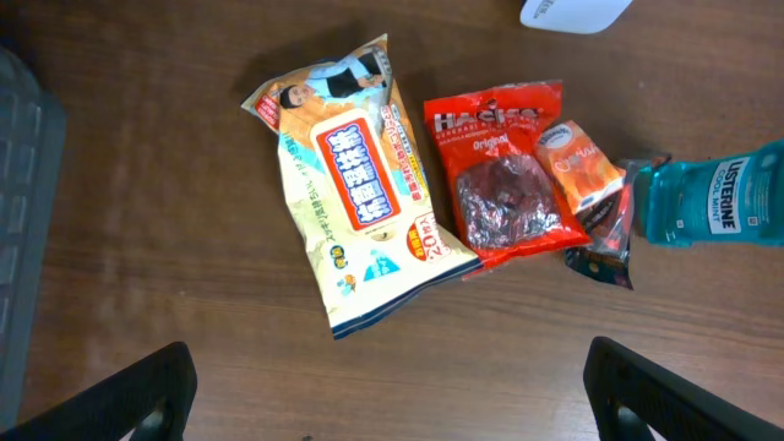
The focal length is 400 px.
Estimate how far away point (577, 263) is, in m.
0.356
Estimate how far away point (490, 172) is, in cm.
33.2
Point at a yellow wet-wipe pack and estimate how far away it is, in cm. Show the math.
Location: (382, 251)
Endpoints: (310, 66), (406, 299)
Size in pixels = sqrt((406 - 310)^2 + (299 - 66)^2) = 252 px
Real size ≈ 20.3 cm
Depth = focal length * real size / size in pixels = 400 * 20.3 / 252 = 32.2 cm
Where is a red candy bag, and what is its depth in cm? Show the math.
Location: (488, 123)
Endpoints: (490, 89), (524, 255)
Size in pixels = sqrt((524 - 490)^2 + (255 - 89)^2) = 169 px
Real size ≈ 14.1 cm
Depth = focal length * real size / size in pixels = 400 * 14.1 / 169 = 33.4 cm
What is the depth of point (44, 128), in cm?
30.6
